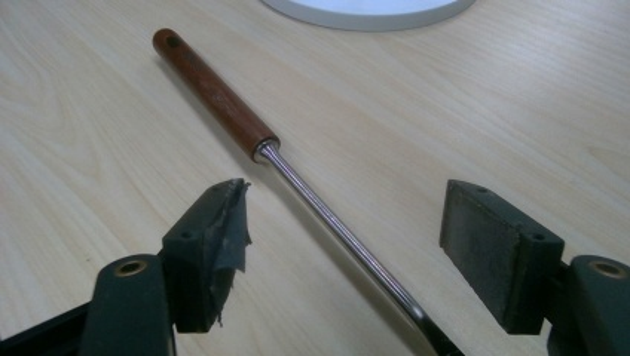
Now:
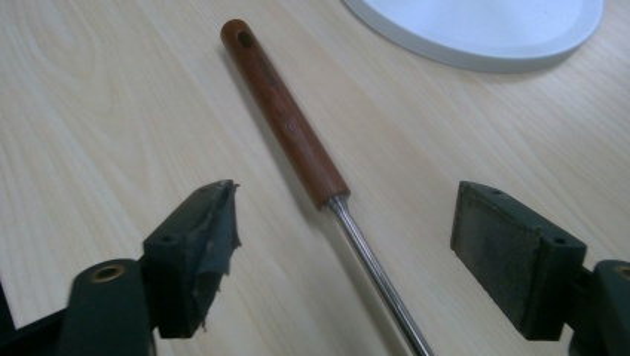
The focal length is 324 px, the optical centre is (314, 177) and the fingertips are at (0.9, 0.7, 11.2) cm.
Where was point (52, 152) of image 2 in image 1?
[12, 167]
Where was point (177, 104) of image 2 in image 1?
[123, 109]
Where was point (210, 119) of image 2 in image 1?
[153, 115]
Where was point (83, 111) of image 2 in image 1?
[38, 130]
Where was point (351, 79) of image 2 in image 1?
[277, 59]
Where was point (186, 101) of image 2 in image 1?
[130, 105]
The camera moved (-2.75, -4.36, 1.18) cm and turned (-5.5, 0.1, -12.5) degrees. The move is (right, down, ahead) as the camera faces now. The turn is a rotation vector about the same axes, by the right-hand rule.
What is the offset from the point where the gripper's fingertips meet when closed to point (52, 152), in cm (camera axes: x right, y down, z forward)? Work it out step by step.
Match in image 1: (12, 167)
Lens distortion: small
With the camera's turn undone = (12, 167) rotated by (5.5, -0.1, 12.5) degrees = (19, 69)
Shift in y = 69 - 152 = -83 px
Pixels from centre = 69 - 177 = -108 px
Depth = (focal length * move down - pixels from centre * move ahead) / shift = (324 * (-4.36) - (-108) * 1.18) / (-83) = (-1412.64 - (-127.44)) / (-83) = -1285.2 / (-83) = 15.5 cm
Right of the camera = (x - centre x) * depth / focal length = (52 - 314) * 15.5 / 324 = -12.5 cm
Down from the camera = (y - centre y) * depth / focal length = (152 - 177) * 15.5 / 324 = -1.2 cm
Offset = (right, down, depth) - fingertips = (-12.5, -1.2, 15.5) - (0.9, 0.7, 11.2) = (-13.4, -1.9, 4.3) cm
Between the fingers? no
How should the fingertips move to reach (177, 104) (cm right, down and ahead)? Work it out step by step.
Match in image 1: (123, 109)
Lens distortion: small
With the camera's turn undone = (123, 109) rotated by (5.5, -0.1, 12.5) degrees = (140, 34)
Shift in y = 34 - 104 = -70 px
Pixels from centre = 34 - 177 = -143 px
Depth = (focal length * move down - pixels from centre * move ahead) / shift = (324 * (-4.36) - (-143) * 1.18) / (-70) = (-1412.64 - (-168.74)) / (-70) = -1243.9 / (-70) = 17.8 cm
Right of the camera = (x - centre x) * depth / focal length = (177 - 314) * 17.8 / 324 = -7.5 cm
Down from the camera = (y - centre y) * depth / focal length = (104 - 177) * 17.8 / 324 = -4.0 cm
Offset = (right, down, depth) - fingertips = (-7.5, -4.0, 17.8) - (0.9, 0.7, 11.2) = (-8.4, -4.7, 6.6) cm
Between the fingers? no
